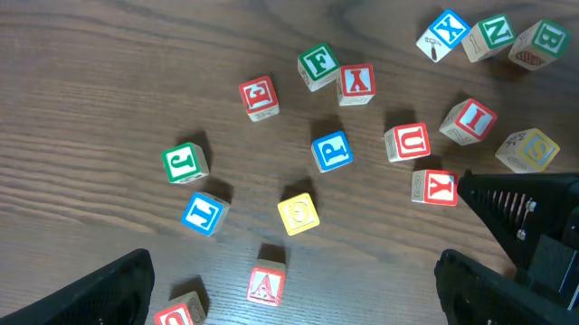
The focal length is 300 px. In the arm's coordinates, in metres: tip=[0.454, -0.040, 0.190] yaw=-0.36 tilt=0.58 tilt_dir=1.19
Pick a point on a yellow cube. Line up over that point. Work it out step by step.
Yellow cube: pixel (296, 208)
Spot straight below the gripper: (287, 223)
Error right in the picture ≈ 0.008 m
Error up in the picture ≈ 0.014 m
Picture right, in the arm's axes = (cos(yaw), sin(yaw)) = (cos(-0.36), sin(-0.36)) = (0.936, -0.352)
Picture up, in the arm's axes = (-sin(yaw), cos(yaw)) = (0.352, 0.936)
Move = error right × picture right + error up × picture up = 0.008 × (0.936, -0.352) + 0.014 × (0.352, 0.936) = (0.012, 0.010) m
Goal = tip + move = (0.454, -0.040) + (0.012, 0.010) = (0.466, -0.030) m
Distance to move = √(0.012² + 0.010²) = 0.016 m
Already lined up (within 0.02 m)? 0.016 < 0.02, so yes
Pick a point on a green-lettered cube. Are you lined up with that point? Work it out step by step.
Green-lettered cube: pixel (184, 157)
Spot straight below the gripper: (287, 223)
Error right in the picture ≈ -0.095 m
Error up in the picture ≈ 0.058 m
Picture right, in the arm's axes = (cos(yaw), sin(yaw)) = (cos(-0.36), sin(-0.36)) = (0.936, -0.352)
Picture up, in the arm's axes = (-sin(yaw), cos(yaw)) = (0.352, 0.936)
Move = error right × picture right + error up × picture up = -0.095 × (0.936, -0.352) + 0.058 × (0.352, 0.936) = (-0.069, 0.088) m
Goal = tip + move = (0.454, -0.040) + (-0.069, 0.088) = (0.385, 0.048) m
Distance to move = √((-0.069)² + 0.088²) = 0.112 m
Lined up (within 0.02 m)? 0.112 ≥ 0.02, so no
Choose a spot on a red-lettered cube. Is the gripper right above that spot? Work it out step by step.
Red-lettered cube: pixel (256, 90)
Spot straight below the gripper: (287, 223)
Error right in the picture ≈ -0.031 m
Error up in the picture ≈ 0.121 m
Picture right, in the arm's axes = (cos(yaw), sin(yaw)) = (cos(-0.36), sin(-0.36)) = (0.936, -0.352)
Picture up, in the arm's axes = (-sin(yaw), cos(yaw)) = (0.352, 0.936)
Move = error right × picture right + error up × picture up = -0.031 × (0.936, -0.352) + 0.121 × (0.352, 0.936) = (0.014, 0.124) m
Goal = tip + move = (0.454, -0.040) + (0.014, 0.124) = (0.468, 0.084) m
Distance to move = √(0.014² + 0.124²) = 0.125 m
Lined up (within 0.02 m)? 0.125 ≥ 0.02, so no
